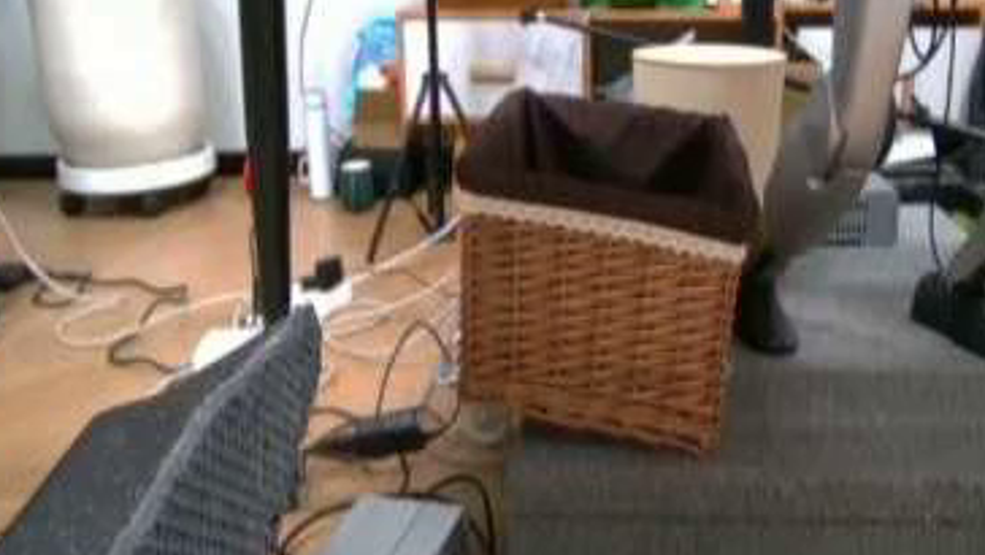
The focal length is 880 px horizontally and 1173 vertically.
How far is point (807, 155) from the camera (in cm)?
103.8
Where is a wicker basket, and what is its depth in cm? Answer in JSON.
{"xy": [596, 318], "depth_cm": 92.9}
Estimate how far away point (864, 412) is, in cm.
103.5
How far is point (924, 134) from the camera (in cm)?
219.9
